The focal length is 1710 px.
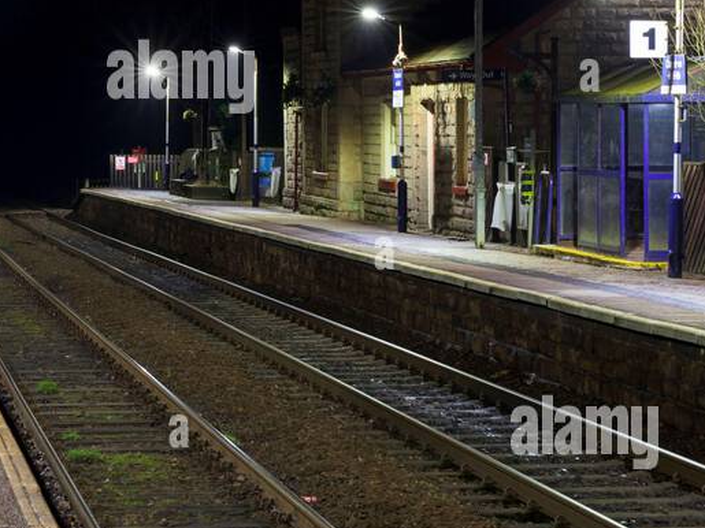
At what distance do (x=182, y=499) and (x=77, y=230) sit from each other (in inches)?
1484

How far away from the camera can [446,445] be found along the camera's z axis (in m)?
14.0

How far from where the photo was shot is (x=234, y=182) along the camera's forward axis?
5445 centimetres

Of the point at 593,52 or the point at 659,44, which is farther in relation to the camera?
the point at 593,52

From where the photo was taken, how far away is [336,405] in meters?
16.8

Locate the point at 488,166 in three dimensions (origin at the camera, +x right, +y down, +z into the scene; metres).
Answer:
(2.61, -1.91, 33.57)

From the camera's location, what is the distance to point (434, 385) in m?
18.6

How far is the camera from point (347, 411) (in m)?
16.5

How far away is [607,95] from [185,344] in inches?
360

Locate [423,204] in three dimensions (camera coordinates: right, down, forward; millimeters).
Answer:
(1507, -1277, 36869)

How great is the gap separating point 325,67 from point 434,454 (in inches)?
1207

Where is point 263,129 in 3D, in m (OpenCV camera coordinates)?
(-3.56, -5.41, 68.65)

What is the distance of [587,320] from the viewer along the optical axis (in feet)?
59.6

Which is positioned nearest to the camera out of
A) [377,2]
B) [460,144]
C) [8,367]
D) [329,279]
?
[8,367]

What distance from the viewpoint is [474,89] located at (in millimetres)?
32520

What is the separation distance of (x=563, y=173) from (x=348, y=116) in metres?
14.3

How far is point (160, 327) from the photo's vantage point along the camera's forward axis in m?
23.8

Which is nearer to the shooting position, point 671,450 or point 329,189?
point 671,450

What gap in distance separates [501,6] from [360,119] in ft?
19.3

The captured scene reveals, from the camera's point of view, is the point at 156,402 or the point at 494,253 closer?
the point at 156,402

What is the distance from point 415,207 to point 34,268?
8.42m

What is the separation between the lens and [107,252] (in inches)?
1567

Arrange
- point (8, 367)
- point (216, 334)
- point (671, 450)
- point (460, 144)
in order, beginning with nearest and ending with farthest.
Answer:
point (671, 450) < point (8, 367) < point (216, 334) < point (460, 144)
